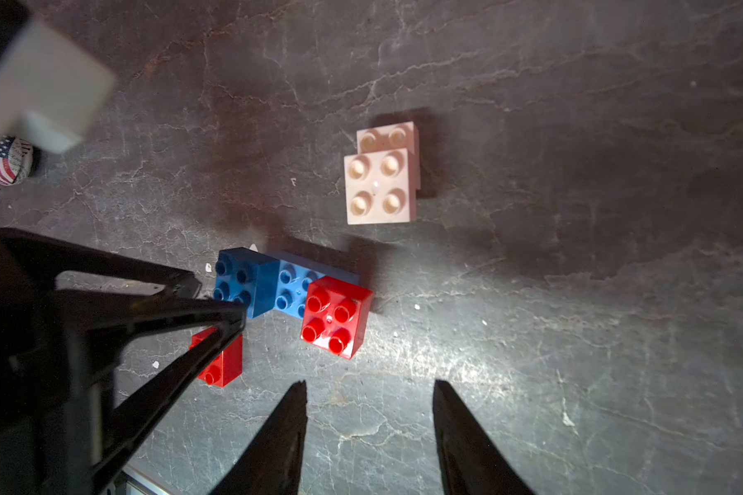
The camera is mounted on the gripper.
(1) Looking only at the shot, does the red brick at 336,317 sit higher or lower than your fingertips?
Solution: The red brick at 336,317 is higher in the shot.
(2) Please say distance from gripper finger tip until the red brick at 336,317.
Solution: Something like 52 millimeters.
